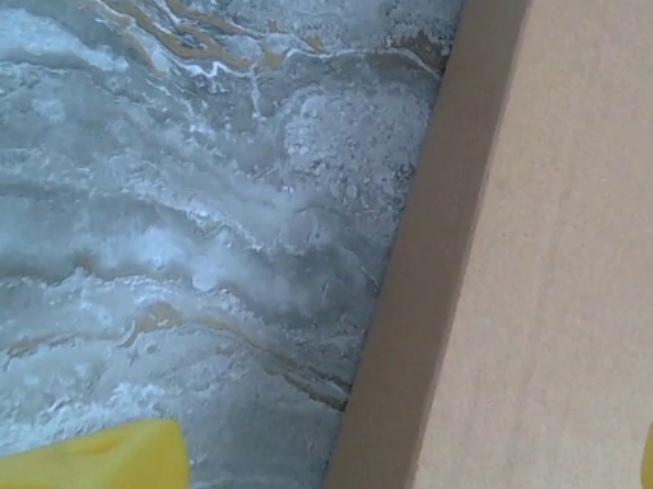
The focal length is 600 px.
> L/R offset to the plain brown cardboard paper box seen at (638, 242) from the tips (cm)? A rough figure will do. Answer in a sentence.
The left/right displacement of the plain brown cardboard paper box relative to the tool tip is 6 centimeters right.
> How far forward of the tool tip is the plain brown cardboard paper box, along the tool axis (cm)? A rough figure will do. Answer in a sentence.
The gripper's remaining advance to be level with the plain brown cardboard paper box is 8 centimeters.
